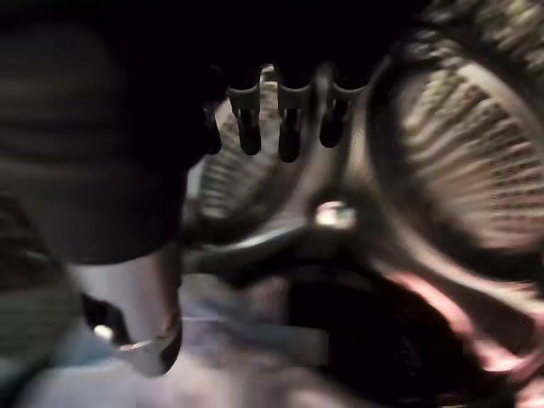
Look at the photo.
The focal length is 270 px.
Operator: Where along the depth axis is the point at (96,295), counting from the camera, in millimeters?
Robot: 66 mm
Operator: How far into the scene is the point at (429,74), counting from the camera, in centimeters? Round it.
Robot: 15 cm
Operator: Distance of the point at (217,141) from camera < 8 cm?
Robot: no
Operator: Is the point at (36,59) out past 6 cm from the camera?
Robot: no
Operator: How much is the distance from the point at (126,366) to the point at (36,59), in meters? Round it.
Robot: 0.18 m
